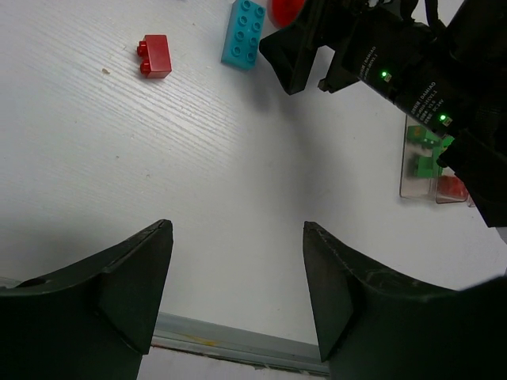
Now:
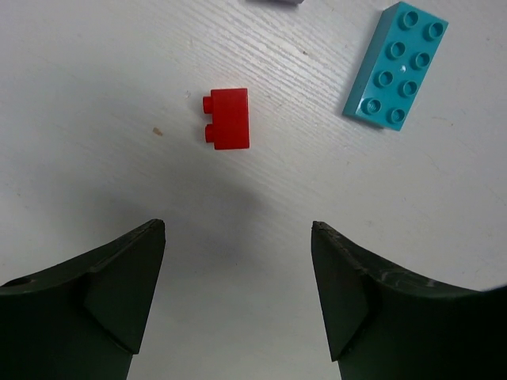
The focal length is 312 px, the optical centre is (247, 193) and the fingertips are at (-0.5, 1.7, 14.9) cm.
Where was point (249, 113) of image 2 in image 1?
[169, 51]
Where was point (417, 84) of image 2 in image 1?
[257, 39]
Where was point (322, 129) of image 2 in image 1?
[210, 70]
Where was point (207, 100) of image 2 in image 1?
[142, 43]
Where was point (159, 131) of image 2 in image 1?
[106, 70]
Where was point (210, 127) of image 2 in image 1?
[145, 61]
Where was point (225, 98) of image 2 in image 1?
[153, 41]
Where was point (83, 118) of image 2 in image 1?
[48, 61]
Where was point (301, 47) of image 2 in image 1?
[191, 21]
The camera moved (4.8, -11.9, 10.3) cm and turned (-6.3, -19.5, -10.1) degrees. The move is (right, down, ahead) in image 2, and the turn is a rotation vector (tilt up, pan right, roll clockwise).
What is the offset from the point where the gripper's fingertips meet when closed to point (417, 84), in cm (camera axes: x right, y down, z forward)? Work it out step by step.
In image 1: (257, 39)
Lens distortion: small
Corrected for the turn = (257, 39) rotated by (6.3, 19.5, 10.1) degrees = (409, -8)
Shift in y = -8 - 84 = -92 px
Pixels from centre = -8 - 193 = -201 px
Depth = (focal length × move down - pixels from centre × move ahead) / shift = (312 × (-11.9) - (-201) × 10.3) / (-92) = (-3712.8 - (-2070.3)) / (-92) = -1642.5 / (-92) = 17.9 cm
Right of the camera = (x - centre x) × depth / focal length = (417 - 247) × 17.9 / 312 = 9.8 cm
Down from the camera = (y - centre y) × depth / focal length = (84 - 193) × 17.9 / 312 = -6.3 cm
Offset = (right, down, depth) - fingertips = (9.8, -6.3, 17.9) - (-0.5, 1.7, 14.9) = (10.3, -8.0, 3.0) cm
Between the fingers? no
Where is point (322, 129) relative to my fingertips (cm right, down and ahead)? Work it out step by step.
In image 1: (210, 70)
Lens distortion: small
Corrected for the turn = (210, 70) rotated by (6.3, 19.5, 10.1) degrees = (346, 28)
Shift in y = 28 - 129 = -101 px
Pixels from centre = 28 - 193 = -165 px
Depth = (focal length × move down - pixels from centre × move ahead) / shift = (312 × (-11.9) - (-165) × 10.3) / (-101) = (-3712.8 - (-1699.5)) / (-101) = -2013.3 / (-101) = 19.9 cm
Right of the camera = (x - centre x) × depth / focal length = (322 - 247) × 19.9 / 312 = 4.8 cm
Down from the camera = (y - centre y) × depth / focal length = (129 - 193) × 19.9 / 312 = -4.1 cm
Offset = (right, down, depth) - fingertips = (4.8, -4.1, 19.9) - (-0.5, 1.7, 14.9) = (5.3, -5.8, 5.0) cm
Between the fingers? no
